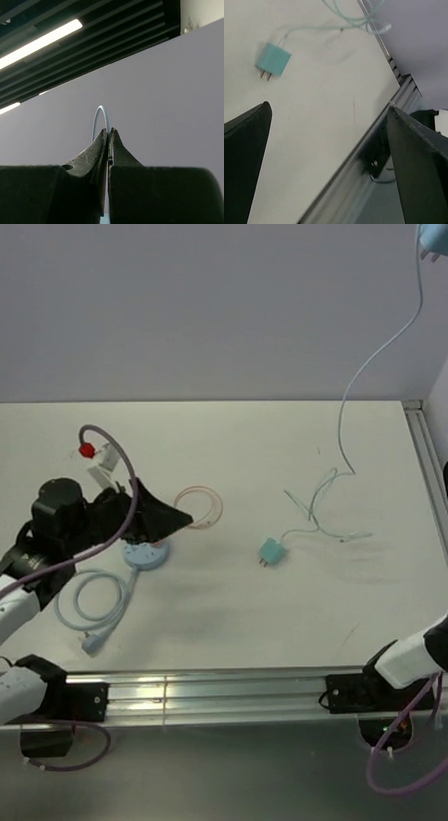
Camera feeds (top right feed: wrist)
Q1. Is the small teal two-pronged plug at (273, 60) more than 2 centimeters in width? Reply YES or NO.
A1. YES

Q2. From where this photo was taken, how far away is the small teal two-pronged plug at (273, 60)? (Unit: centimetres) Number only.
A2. 42.1

